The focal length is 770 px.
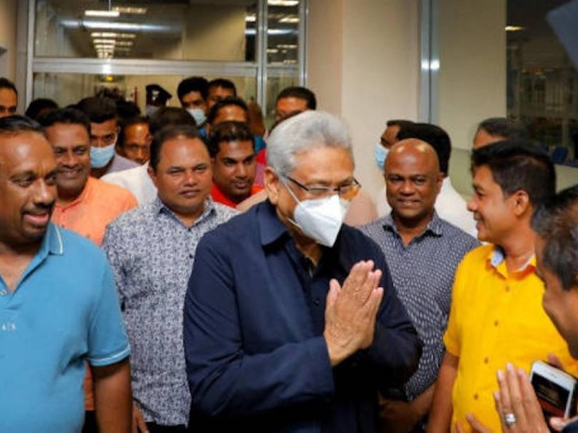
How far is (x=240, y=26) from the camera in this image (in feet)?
27.0

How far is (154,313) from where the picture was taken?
2602 millimetres

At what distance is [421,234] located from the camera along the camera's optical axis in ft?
9.23

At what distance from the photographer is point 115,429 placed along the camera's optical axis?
2.21m

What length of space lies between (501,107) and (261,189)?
2.11m

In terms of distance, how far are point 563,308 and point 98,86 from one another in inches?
286

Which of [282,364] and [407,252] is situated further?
[407,252]

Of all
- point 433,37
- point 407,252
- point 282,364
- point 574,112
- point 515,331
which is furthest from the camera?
point 433,37

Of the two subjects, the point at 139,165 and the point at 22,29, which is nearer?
the point at 139,165

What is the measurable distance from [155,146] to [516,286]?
1504mm

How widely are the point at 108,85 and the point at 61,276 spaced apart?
6.40m

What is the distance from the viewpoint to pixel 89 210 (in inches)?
119

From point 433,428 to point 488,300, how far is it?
50 cm

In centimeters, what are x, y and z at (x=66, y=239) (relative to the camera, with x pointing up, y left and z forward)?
(-6, 60, 209)

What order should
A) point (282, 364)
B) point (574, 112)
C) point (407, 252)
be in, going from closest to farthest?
point (282, 364) < point (407, 252) < point (574, 112)

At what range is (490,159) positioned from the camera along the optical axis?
2.36 meters

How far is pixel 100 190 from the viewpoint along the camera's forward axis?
311cm

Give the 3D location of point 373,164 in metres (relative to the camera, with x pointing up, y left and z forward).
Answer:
(0.41, -0.66, 6.01)

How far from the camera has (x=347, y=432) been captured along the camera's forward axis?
1.84 m

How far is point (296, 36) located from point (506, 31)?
11.0ft

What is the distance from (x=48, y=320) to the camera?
1926 mm

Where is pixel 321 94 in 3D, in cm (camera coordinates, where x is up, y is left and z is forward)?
(107, -28, 680)

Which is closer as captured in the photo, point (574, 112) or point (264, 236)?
point (264, 236)
